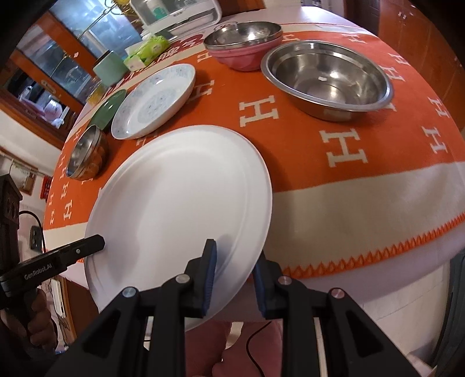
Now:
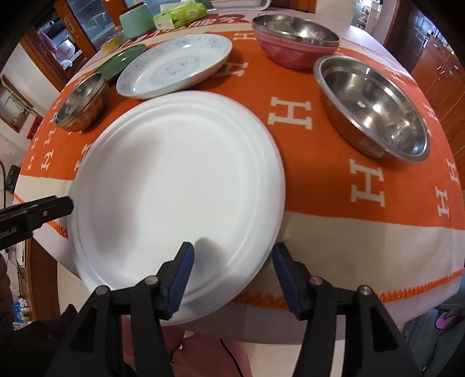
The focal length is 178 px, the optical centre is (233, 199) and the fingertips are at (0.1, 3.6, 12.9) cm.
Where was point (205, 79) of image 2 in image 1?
[182, 106]
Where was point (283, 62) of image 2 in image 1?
[241, 68]
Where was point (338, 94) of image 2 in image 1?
[295, 78]
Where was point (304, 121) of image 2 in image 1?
[270, 113]
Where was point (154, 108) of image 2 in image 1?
[150, 146]
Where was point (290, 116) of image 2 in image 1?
[258, 113]
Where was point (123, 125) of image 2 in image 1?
[130, 165]
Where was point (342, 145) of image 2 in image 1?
[309, 122]
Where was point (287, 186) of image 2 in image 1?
[269, 172]
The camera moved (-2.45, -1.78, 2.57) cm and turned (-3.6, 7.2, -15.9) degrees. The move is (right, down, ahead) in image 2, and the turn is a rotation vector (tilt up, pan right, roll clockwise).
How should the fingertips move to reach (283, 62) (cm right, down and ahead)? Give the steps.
Same point in image 1: (241, 68)
Lens distortion: too large to triangulate
Estimated depth ≈ 17.7 cm
Right of the camera ≈ 6.7 cm
Down from the camera ≈ -18.4 cm
From the fingertips = (right, down, depth) − fingertips = (6.7, -18.4, 17.7) − (0.1, 3.6, 12.9) = (6.6, -22.0, 4.8) cm
Between the fingers? no
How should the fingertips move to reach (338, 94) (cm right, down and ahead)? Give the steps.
Same point in image 1: (295, 78)
Lens distortion: too large to triangulate
Estimated depth ≈ 15.9 cm
Right of the camera ≈ 12.8 cm
Down from the camera ≈ -12.8 cm
From the fingertips = (right, down, depth) − fingertips = (12.8, -12.8, 15.9) − (0.1, 3.6, 12.9) = (12.7, -16.4, 3.0) cm
Between the fingers? no
